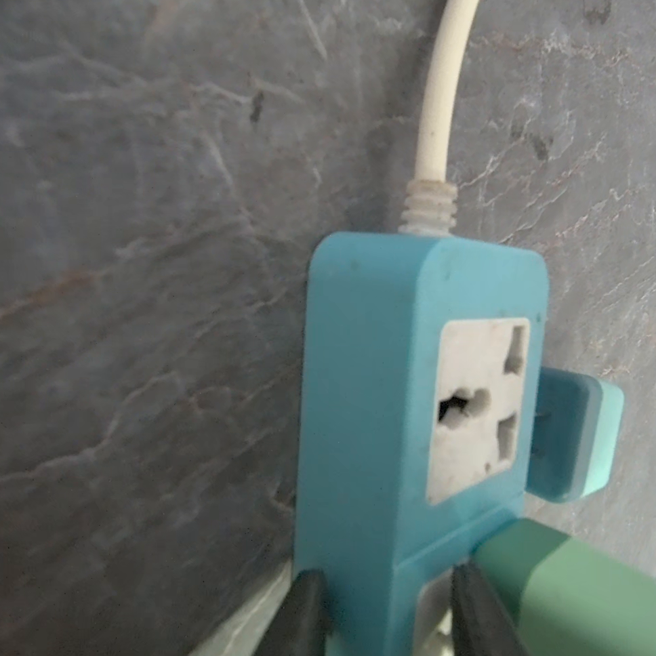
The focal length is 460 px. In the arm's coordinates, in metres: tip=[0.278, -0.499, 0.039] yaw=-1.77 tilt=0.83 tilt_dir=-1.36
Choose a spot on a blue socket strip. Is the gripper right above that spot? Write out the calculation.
Blue socket strip: at (369, 370)
Where the gripper would land: (375, 597)
Error right in the picture ~ -0.004 m
Error up in the picture ~ 0.046 m
Picture right, in the arm's axes = (cos(yaw), sin(yaw)) = (cos(-1.77), sin(-1.77)) = (-0.198, -0.980)
Picture up, in the arm's axes = (-sin(yaw), cos(yaw)) = (0.980, -0.198)
Move = error right * picture right + error up * picture up = -0.004 * (-0.198, -0.980) + 0.046 * (0.980, -0.198) = (0.046, -0.005) m
Target = tip + move = (0.278, -0.499) + (0.046, -0.005) = (0.324, -0.504) m
Distance to move = sqrt(0.046**2 + (-0.005)**2) = 0.046 m
Lined up (within 0.02 m)? 0.046 >= 0.02, so no
